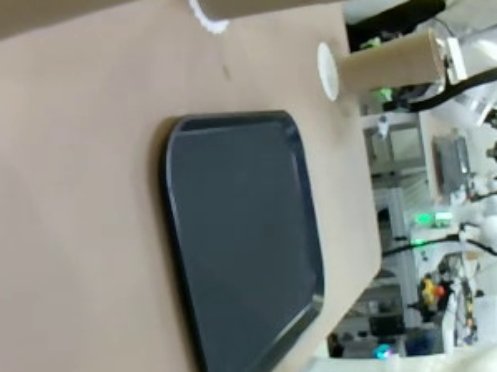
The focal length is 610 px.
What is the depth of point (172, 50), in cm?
51.1
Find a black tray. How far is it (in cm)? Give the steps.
Position in the image: (241, 225)
Endpoints: (222, 115), (269, 368)
Apparent span = sqrt((269 - 222)^2 + (368 - 115)^2) = 257 px
Real span ≈ 26.2 cm
Depth = focal length * real span / apparent span = 610 * 26.2 / 257 = 62.2 cm
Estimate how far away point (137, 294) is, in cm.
43.8
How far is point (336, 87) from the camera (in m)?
1.01
